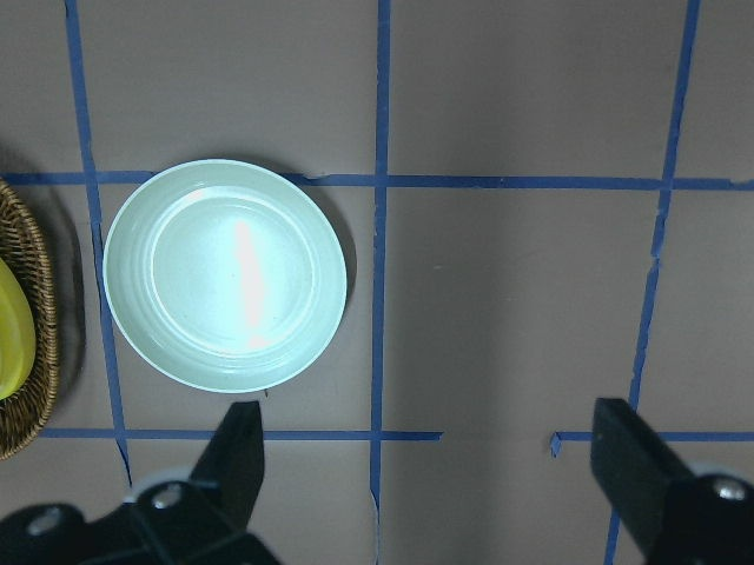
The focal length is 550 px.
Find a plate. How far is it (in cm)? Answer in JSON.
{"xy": [224, 267], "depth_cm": 46.8}
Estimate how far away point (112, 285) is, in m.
0.455
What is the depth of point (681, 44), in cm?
43.2
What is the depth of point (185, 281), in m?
0.470
